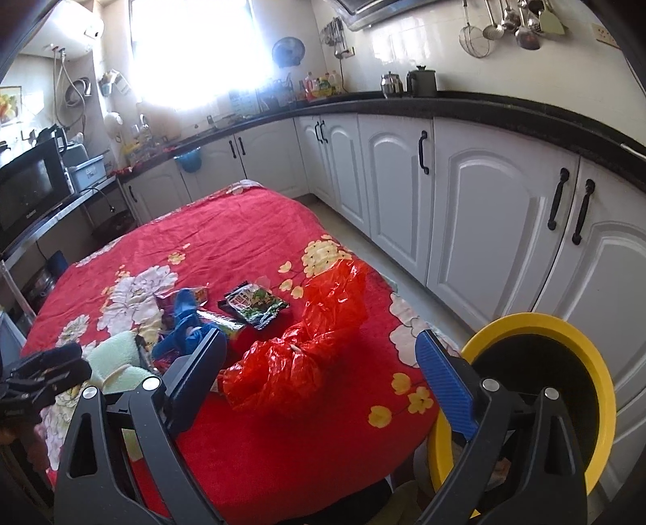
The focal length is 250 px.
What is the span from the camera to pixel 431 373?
8.9 cm

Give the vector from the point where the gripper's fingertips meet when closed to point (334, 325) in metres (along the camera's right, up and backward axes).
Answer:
(0.009, -0.008, -0.050)

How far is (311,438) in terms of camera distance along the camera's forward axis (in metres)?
0.147

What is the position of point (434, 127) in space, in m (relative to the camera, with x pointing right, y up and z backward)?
(0.290, 0.352, -0.515)

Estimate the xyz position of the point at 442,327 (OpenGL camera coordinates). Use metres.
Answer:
(0.437, -0.224, -0.799)

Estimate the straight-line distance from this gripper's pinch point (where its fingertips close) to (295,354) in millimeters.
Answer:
44

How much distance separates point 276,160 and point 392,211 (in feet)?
3.319

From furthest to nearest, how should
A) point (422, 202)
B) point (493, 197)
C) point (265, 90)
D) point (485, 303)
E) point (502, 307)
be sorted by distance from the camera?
point (265, 90), point (422, 202), point (485, 303), point (502, 307), point (493, 197)

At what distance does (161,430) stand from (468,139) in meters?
0.636

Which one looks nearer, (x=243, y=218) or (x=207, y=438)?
(x=207, y=438)

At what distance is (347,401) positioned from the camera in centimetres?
16.5

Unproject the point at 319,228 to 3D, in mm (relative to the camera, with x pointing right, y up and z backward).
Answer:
(-3, 53, -359)

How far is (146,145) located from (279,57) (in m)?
1.307

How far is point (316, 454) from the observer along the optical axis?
0.451ft

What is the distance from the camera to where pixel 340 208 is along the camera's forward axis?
4.518 feet

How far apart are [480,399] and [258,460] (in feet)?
0.518

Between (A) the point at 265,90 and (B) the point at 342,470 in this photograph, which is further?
(A) the point at 265,90

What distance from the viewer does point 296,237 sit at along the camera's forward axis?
0.343m

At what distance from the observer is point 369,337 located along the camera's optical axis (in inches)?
8.09

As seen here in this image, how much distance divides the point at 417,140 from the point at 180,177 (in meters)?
1.418

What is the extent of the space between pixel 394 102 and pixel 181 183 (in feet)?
4.521

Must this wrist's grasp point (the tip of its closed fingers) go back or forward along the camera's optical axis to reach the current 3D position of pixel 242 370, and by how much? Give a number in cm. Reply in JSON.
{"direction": "forward", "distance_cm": 2.3}

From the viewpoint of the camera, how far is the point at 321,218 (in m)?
1.564

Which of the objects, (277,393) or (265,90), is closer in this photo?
(277,393)

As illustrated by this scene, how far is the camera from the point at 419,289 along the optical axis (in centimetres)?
95.1

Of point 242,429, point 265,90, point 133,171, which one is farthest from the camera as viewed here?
point 265,90

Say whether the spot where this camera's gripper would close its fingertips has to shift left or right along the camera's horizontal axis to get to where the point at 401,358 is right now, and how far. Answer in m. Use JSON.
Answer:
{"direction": "right", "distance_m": 0.064}
